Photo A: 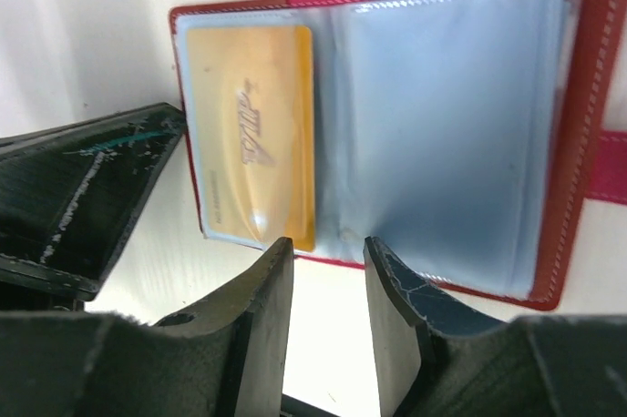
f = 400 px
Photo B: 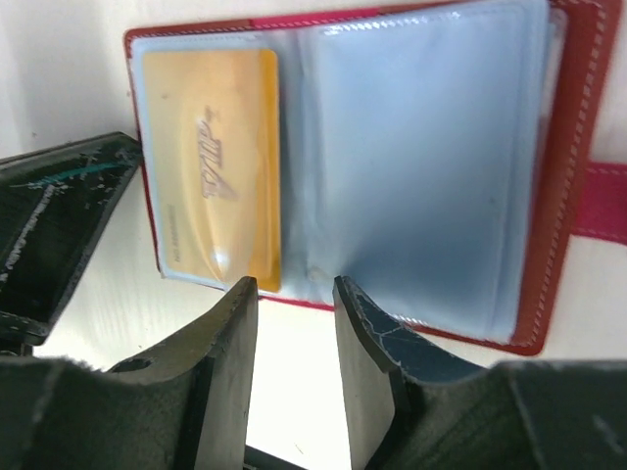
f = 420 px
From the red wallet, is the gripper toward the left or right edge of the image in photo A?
left
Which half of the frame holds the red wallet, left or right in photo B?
right
